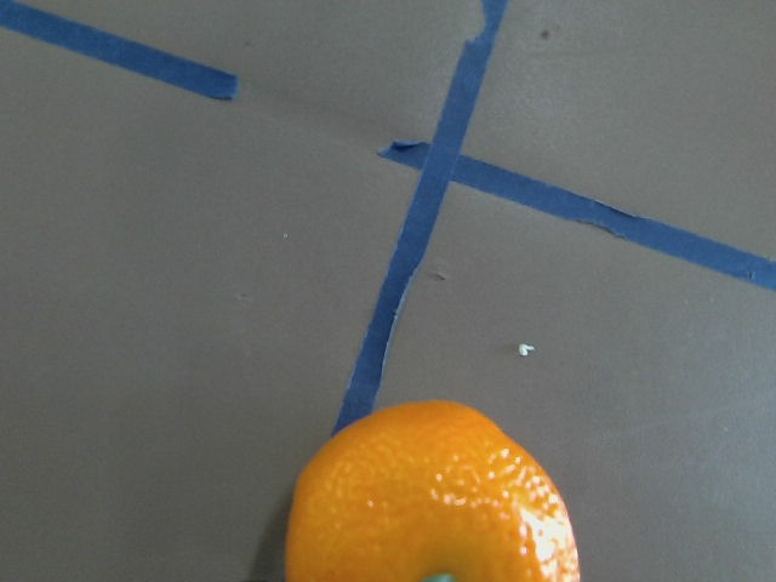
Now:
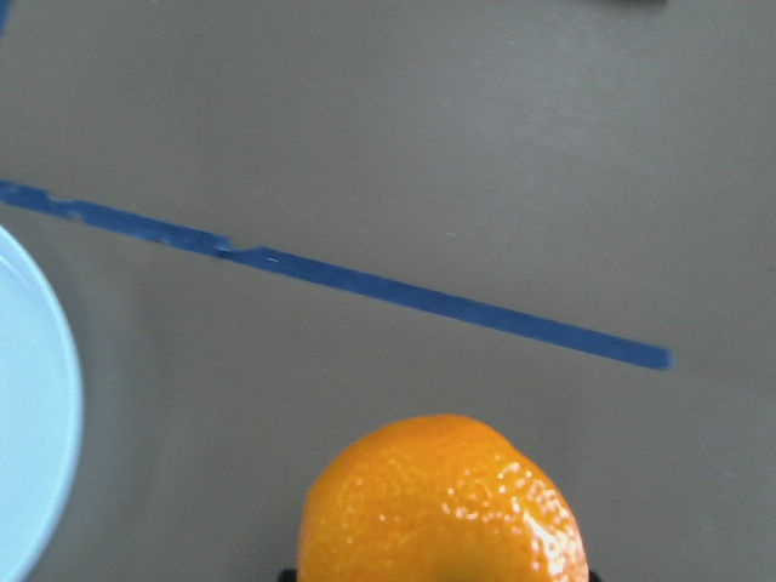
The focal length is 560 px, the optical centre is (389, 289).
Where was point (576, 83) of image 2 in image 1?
out of view
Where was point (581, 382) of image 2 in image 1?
[103, 102]
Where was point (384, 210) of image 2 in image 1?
out of view
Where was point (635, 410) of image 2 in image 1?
[172, 143]
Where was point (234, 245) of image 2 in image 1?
out of view
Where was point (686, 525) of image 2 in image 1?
[216, 293]
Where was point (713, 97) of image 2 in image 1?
out of view
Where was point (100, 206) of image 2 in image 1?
out of view
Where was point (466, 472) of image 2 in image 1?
moved
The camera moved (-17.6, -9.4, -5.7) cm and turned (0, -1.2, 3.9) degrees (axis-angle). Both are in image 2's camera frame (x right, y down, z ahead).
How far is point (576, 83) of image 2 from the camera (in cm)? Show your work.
In image 1: out of view, so can't triangulate
Estimated depth: about 26.0 cm
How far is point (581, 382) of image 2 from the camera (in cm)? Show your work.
In image 1: (103, 102)
Lens distortion: small
With the camera's turn undone = (103, 102) rotated by (0, 1.2, -3.9) degrees = (106, 123)
Shift in x = 106 - 581 = -475 px
Pixels from centre = 106 - 389 = -283 px
Depth = (focal length * move right - pixels from centre * move ahead) / shift = (560 * (-17.6) - (-283) * (-5.7)) / (-475) = (-9856 - 1613.1) / (-475) = -11469.1 / (-475) = 24.1 cm
